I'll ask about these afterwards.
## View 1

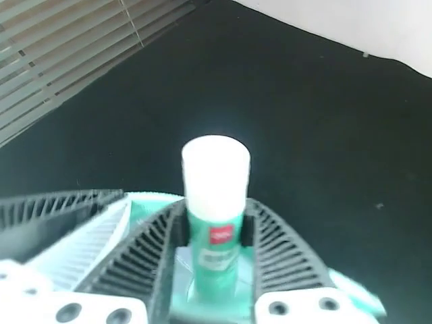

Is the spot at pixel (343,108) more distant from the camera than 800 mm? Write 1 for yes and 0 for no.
0
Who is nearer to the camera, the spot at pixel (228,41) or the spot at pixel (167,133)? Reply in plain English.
Should be the spot at pixel (167,133).
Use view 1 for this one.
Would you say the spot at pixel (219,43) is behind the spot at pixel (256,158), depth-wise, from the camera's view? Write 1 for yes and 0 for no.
1
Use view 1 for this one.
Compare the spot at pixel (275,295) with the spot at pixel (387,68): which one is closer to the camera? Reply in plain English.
That would be the spot at pixel (275,295).
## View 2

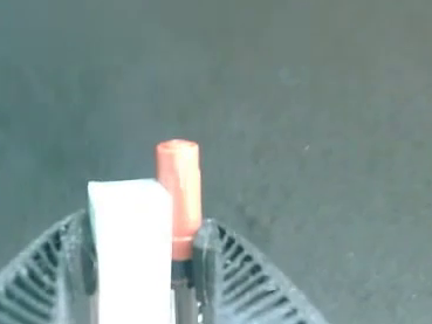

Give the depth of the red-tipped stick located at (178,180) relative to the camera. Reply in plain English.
I'd estimate 123 mm.
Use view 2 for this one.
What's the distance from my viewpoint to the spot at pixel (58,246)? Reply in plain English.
114 mm.
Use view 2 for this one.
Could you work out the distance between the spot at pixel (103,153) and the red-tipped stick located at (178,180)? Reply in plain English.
Best guess: 124 mm.
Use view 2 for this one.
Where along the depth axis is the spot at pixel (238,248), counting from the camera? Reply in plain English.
Roughly 116 mm from the viewpoint.
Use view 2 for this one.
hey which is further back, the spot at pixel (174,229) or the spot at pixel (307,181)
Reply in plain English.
The spot at pixel (307,181) is further away.
